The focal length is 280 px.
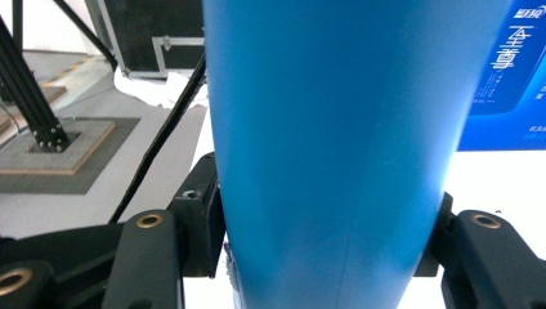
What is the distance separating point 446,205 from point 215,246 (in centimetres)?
6.4

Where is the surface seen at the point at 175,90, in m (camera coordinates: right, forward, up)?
(-0.626, 1.806, 0.409)

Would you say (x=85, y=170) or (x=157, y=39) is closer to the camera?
(x=85, y=170)

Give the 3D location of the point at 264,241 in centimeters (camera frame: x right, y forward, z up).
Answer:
(-0.2, 6.0, -1.9)

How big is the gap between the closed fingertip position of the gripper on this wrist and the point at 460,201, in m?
0.19

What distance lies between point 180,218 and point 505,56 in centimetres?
28.0

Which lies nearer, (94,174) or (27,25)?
(94,174)

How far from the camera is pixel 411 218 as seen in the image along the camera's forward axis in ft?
0.18

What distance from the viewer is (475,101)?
251 millimetres

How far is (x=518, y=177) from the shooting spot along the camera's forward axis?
257mm

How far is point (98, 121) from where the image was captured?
157.0cm

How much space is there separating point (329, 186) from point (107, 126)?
1738 mm

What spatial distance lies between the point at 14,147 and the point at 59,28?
164.4 cm

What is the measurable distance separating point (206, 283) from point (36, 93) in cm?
148.5

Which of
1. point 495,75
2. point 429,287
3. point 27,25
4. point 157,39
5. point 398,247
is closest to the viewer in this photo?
point 398,247

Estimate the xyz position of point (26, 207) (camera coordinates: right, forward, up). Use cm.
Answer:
(-97.1, 109.6, -21.3)

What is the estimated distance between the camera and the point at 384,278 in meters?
0.07

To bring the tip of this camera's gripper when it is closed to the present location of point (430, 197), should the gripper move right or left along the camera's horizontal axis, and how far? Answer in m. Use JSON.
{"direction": "right", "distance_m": 0.023}

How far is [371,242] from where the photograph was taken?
0.06 m

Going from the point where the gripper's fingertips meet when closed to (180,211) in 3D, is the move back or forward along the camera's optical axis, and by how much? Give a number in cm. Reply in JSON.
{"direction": "back", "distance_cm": 4.0}

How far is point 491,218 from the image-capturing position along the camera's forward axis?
0.228 feet

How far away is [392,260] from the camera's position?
0.06 m

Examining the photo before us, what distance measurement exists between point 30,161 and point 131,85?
759 mm

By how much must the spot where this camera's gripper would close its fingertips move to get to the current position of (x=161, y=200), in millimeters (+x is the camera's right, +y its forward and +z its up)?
(-475, 1061, -187)

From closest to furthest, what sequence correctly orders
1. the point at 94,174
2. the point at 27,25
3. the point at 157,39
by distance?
the point at 94,174, the point at 157,39, the point at 27,25

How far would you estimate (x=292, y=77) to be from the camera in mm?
40
